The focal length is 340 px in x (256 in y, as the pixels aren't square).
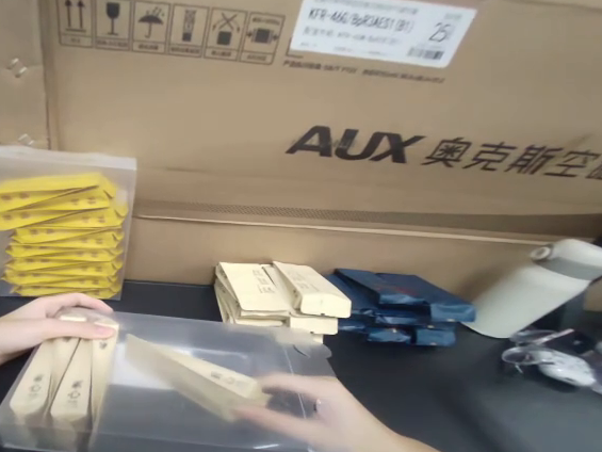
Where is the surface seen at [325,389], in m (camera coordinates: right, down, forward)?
(0.024, 0.166, 0.265)

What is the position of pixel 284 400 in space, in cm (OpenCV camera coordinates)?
(-0.5, 17.7, 25.1)

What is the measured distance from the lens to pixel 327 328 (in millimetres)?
394

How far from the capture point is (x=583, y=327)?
67.6cm

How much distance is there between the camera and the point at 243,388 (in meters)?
0.240

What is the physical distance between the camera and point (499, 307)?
0.576 m

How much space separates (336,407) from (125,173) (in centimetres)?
32.0

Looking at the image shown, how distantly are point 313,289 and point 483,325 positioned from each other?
30.1 centimetres

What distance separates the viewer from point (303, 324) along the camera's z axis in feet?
1.249

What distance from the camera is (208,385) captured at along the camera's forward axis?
242mm

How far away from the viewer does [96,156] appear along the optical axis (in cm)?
29.0

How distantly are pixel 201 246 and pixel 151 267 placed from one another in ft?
0.251

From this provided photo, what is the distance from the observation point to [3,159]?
242 millimetres

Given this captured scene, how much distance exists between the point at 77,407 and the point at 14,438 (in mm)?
56

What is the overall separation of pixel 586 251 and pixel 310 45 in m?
0.427

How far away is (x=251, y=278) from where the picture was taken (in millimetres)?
421

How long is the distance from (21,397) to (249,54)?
1.313ft

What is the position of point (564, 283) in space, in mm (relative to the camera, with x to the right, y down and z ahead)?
(298, 103, 558)
